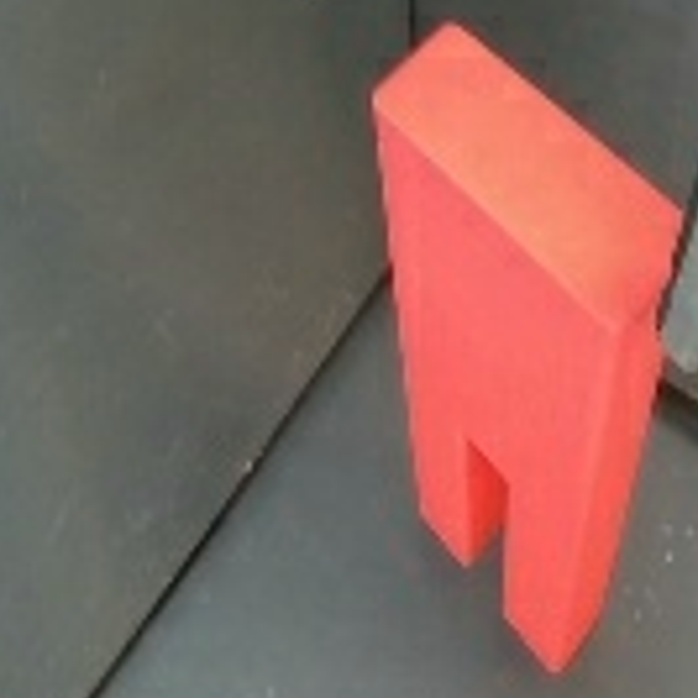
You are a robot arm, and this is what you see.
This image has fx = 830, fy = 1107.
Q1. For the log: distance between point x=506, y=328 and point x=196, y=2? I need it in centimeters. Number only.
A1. 16.7

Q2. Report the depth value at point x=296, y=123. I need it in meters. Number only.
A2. 0.302

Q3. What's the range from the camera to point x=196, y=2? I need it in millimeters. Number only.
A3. 283

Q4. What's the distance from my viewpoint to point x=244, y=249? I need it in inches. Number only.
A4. 11.6

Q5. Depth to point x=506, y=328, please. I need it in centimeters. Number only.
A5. 16.7

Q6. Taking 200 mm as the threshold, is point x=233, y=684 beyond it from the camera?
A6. yep

